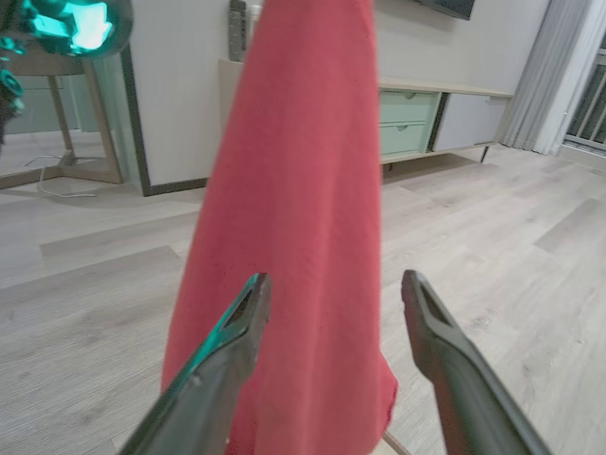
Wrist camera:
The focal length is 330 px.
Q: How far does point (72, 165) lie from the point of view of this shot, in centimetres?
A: 157.2 centimetres
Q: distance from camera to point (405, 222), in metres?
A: 1.430 metres
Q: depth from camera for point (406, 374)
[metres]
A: 0.736 metres
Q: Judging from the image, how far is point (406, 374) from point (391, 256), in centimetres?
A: 49.9 centimetres
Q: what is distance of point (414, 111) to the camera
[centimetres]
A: 165.8 centimetres
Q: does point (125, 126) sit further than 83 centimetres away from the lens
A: yes
